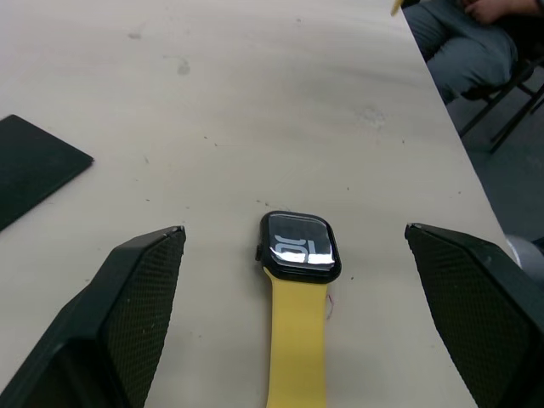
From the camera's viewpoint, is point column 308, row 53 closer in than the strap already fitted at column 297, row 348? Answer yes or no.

No

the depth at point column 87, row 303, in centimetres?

Approximately 6 cm

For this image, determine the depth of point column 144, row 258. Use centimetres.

Approximately 7 cm

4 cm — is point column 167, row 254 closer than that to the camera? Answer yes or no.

No

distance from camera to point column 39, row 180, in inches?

Approximately 6 in

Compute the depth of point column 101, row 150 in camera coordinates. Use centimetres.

Approximately 18 cm

